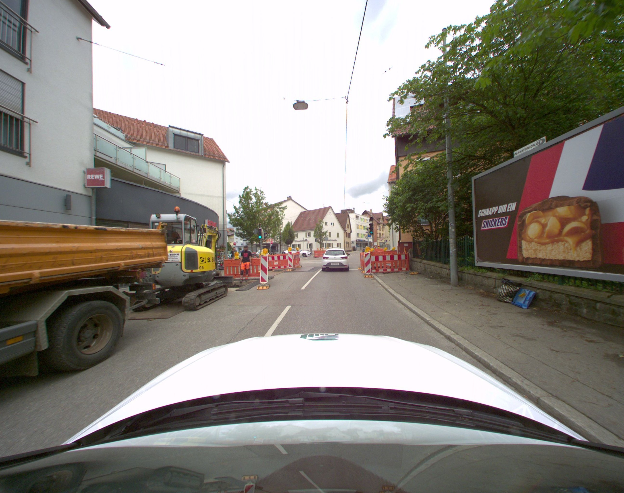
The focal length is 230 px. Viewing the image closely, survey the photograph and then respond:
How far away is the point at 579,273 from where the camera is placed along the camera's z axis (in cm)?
437

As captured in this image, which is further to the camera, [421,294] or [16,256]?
[421,294]

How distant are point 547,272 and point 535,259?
0.43 meters

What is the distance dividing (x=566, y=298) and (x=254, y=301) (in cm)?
702

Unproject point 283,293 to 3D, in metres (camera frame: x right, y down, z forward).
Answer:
(-1.08, 1.59, 7.80)

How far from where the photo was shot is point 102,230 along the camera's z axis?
332 centimetres

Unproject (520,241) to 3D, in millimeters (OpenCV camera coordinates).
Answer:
(4975, -90, 5687)

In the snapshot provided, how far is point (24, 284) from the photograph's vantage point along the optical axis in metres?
2.52

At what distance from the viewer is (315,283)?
979cm

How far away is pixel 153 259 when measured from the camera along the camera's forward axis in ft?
14.1

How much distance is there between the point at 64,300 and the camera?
2.84 metres

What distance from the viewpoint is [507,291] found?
567 cm

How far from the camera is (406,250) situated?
1435cm

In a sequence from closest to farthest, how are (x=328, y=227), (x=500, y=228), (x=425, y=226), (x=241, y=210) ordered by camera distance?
(x=500, y=228) → (x=425, y=226) → (x=241, y=210) → (x=328, y=227)

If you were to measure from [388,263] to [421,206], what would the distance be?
1053cm

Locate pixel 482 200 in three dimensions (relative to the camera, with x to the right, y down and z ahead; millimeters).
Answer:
(4976, -1333, 7000)

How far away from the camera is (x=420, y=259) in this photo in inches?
455

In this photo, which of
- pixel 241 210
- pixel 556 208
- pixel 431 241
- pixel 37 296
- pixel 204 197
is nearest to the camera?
pixel 37 296

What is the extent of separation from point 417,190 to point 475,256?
4.15 m

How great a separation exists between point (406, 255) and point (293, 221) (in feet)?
155

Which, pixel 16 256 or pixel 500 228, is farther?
pixel 500 228

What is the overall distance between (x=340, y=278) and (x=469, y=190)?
6376 millimetres

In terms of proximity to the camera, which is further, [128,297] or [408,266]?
[408,266]
